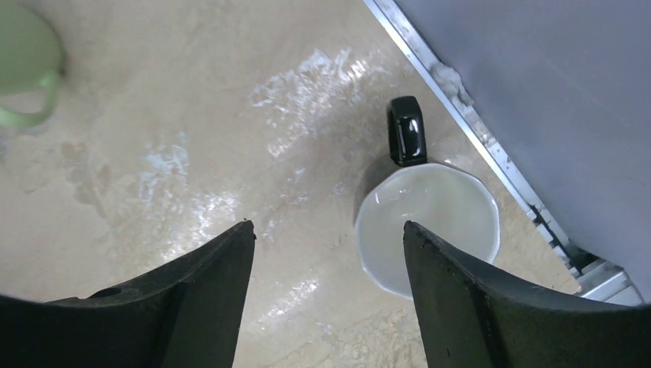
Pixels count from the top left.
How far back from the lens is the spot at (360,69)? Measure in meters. 0.280 meters
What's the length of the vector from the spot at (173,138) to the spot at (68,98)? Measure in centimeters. 9.7 centimeters
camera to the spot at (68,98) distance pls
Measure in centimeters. 29.8 centimeters
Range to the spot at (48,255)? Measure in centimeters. 33.7 centimeters
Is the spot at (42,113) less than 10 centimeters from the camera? no
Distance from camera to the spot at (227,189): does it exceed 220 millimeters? yes
